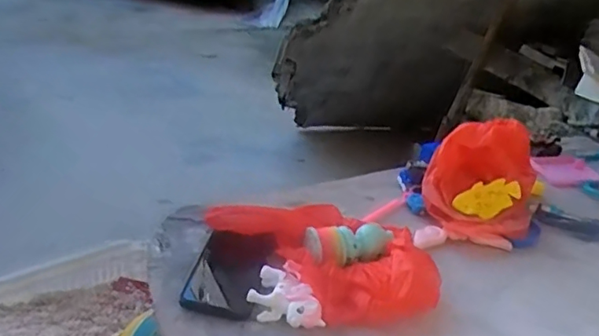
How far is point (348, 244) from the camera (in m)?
0.68
